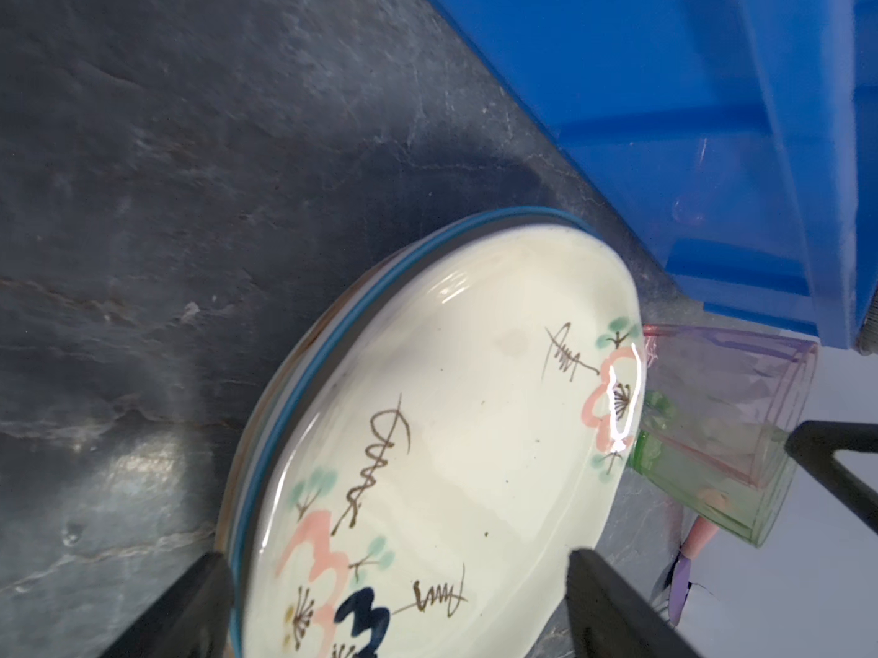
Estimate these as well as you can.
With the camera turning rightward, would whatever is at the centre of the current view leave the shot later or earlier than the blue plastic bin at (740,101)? earlier
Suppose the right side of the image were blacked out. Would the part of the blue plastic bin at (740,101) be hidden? yes
